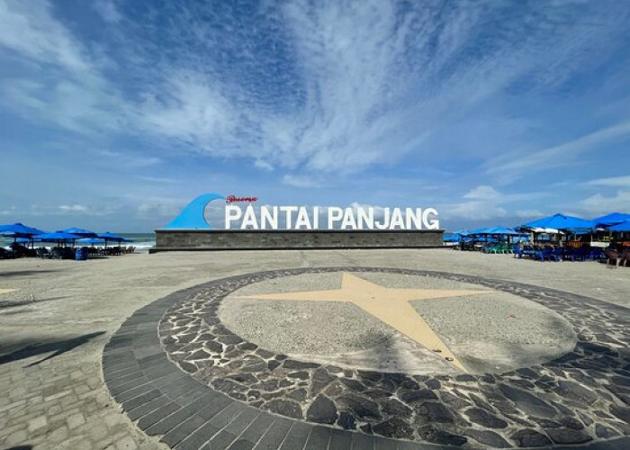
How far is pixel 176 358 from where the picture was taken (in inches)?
170

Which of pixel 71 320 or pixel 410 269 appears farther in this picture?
pixel 410 269

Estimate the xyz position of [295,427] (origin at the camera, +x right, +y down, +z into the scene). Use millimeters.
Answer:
(-198, 2062, 2809)

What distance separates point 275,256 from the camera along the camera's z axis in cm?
1998

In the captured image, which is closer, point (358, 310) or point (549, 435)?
point (549, 435)

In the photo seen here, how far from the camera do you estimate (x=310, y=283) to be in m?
9.95

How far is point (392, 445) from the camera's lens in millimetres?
2555

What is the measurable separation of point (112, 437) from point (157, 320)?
3592mm

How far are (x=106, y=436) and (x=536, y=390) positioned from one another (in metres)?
4.88

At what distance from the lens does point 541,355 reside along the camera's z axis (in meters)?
4.38

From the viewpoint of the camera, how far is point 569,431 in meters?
2.74

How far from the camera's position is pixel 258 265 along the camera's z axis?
47.8 feet

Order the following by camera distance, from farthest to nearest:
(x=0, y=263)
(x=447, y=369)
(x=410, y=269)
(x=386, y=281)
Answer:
(x=0, y=263) > (x=410, y=269) > (x=386, y=281) > (x=447, y=369)

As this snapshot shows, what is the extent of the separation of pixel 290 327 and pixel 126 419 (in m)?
3.11

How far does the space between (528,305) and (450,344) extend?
405 centimetres

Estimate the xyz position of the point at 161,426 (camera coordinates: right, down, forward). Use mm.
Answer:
(-1597, 2093, 2863)

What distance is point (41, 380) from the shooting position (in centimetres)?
373

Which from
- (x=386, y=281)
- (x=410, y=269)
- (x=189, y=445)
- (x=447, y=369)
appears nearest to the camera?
(x=189, y=445)

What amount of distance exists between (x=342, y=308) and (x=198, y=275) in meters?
7.32

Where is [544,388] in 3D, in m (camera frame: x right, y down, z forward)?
(2.88, 2.05, 3.46)

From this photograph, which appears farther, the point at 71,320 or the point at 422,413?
the point at 71,320

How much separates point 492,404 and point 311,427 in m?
2.09

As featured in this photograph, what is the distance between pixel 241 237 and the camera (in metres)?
25.0
